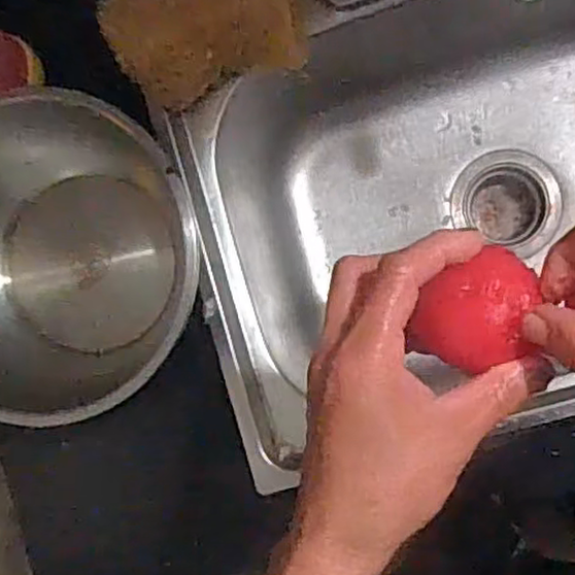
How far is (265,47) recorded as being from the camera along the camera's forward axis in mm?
541

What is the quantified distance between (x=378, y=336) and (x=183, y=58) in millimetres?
333

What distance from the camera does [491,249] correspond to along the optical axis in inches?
12.20

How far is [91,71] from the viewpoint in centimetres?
62.7

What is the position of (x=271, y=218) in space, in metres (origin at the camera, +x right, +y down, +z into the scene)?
(-0.013, -0.064, 0.693)

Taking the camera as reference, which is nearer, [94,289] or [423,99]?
[94,289]

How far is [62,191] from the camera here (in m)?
0.584

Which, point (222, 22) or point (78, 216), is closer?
point (222, 22)

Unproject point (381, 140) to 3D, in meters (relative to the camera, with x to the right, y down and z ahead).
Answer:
(0.096, -0.146, 0.722)

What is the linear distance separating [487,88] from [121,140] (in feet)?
1.185

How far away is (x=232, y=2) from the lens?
523 millimetres

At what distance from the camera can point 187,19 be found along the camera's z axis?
52.7cm

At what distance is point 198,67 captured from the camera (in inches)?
21.41

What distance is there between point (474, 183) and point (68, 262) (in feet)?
1.284

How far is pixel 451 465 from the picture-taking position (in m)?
0.282

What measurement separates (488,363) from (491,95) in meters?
0.473

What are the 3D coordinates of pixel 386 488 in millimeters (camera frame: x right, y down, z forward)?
(39, 79, 275)

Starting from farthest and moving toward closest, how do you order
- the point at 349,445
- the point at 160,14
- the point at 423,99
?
the point at 423,99 > the point at 160,14 > the point at 349,445

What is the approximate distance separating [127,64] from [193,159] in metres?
0.085

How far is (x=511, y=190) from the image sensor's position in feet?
2.429

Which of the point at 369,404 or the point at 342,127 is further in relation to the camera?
the point at 342,127

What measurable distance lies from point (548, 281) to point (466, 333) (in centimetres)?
4.1

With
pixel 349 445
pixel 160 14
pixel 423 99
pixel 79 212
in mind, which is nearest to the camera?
pixel 349 445
